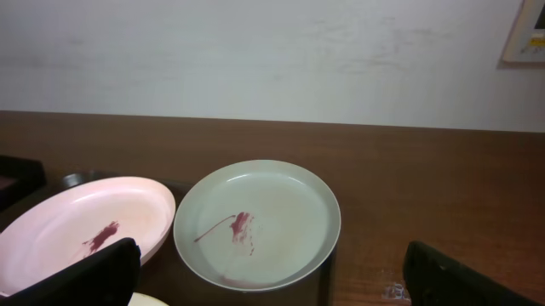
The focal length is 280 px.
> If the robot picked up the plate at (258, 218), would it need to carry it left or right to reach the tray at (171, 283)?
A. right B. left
B
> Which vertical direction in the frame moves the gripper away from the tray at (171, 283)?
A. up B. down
A
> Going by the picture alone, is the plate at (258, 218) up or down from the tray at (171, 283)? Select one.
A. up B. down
A
